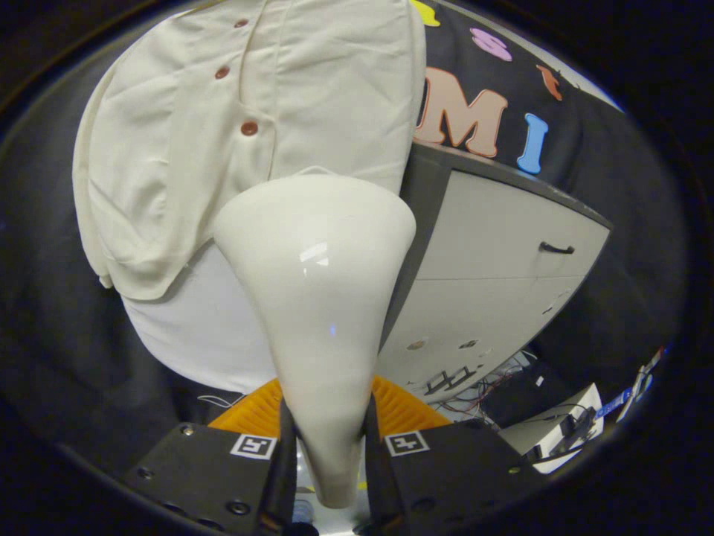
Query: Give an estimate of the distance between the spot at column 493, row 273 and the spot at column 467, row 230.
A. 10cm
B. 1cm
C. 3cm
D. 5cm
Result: A. 10cm
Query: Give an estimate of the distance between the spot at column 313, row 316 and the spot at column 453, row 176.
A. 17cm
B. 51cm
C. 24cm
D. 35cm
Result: A. 17cm
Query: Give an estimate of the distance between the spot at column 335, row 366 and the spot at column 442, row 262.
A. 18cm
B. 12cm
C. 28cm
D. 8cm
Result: A. 18cm
